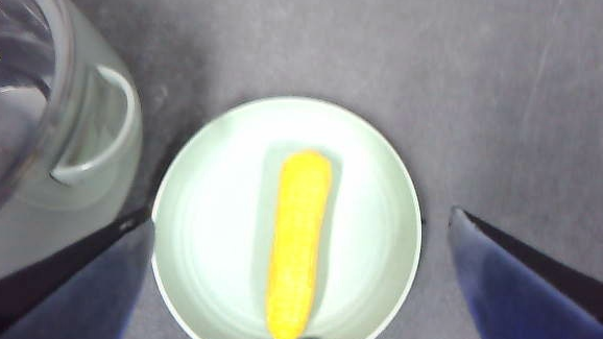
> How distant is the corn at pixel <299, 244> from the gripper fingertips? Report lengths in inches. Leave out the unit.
8.0
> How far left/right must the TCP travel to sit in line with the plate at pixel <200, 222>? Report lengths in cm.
left by 8.0
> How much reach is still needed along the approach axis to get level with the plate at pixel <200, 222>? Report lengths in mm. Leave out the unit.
206
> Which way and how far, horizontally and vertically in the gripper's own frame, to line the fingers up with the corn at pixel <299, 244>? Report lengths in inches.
left by 0.1 and down by 4.9
